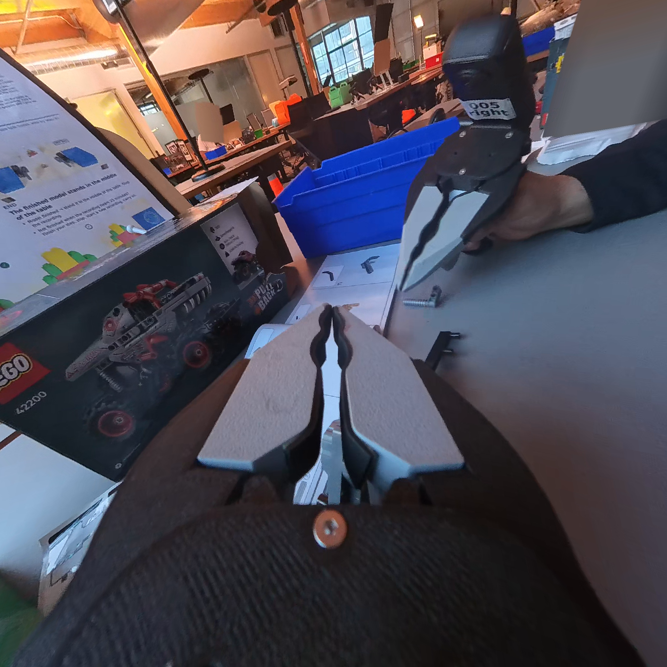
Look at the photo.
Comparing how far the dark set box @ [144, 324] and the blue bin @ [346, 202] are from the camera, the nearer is the dark set box.
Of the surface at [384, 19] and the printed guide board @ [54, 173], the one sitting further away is the surface at [384, 19].
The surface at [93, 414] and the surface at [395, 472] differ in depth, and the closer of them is the surface at [395, 472].
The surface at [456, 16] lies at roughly 419.1cm from the camera.
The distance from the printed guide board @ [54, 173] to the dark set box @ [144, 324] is 25.4cm.
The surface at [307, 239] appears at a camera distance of 45.0cm.
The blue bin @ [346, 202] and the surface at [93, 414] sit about 36.9cm from each other.
